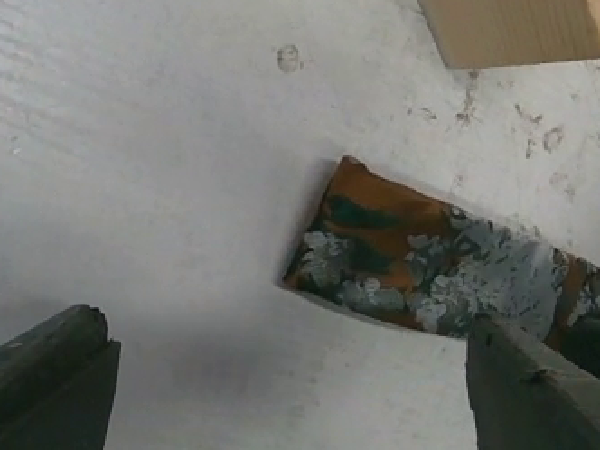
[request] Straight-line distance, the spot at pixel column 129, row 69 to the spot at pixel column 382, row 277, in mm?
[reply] Around 79 millimetres
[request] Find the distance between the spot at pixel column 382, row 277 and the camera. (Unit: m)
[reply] Around 0.198 metres
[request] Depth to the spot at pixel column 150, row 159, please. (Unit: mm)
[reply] Around 178 millimetres
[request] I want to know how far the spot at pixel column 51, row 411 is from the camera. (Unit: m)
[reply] Around 0.115 metres
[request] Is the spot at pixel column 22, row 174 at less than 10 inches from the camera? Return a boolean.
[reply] True
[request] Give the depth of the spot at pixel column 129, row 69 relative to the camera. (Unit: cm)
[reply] Around 17.3 centimetres
